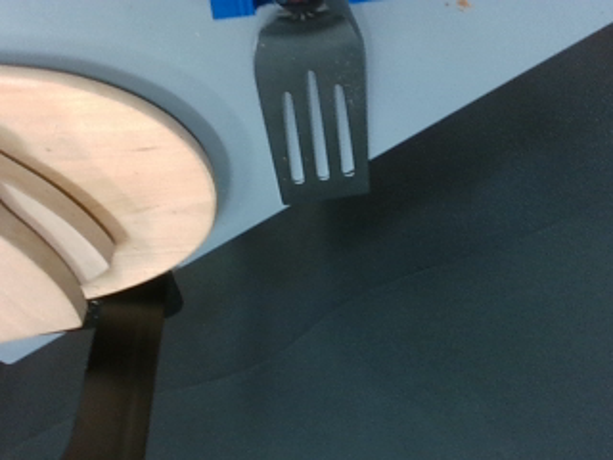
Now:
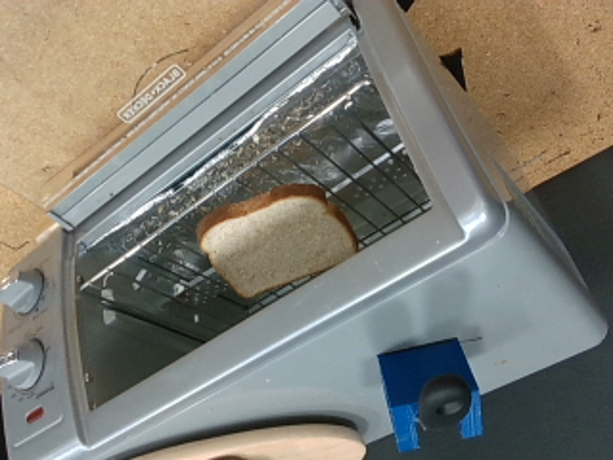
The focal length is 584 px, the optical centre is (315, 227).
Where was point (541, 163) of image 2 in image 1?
out of view
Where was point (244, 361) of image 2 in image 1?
out of view
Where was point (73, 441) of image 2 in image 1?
out of view
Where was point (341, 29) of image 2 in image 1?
out of view
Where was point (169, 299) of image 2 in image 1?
out of view
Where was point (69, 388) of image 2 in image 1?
out of view
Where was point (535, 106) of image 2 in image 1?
out of view
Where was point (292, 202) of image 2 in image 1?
out of view
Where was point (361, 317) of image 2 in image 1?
out of view
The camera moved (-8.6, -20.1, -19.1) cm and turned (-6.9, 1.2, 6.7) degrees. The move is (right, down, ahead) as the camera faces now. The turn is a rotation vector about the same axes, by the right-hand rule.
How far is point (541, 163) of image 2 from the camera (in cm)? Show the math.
In image 1: out of view, so can't triangulate
Depth ≈ 62.9 cm
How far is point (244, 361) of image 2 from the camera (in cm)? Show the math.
In image 1: out of view, so can't triangulate
Depth ≈ 34.1 cm
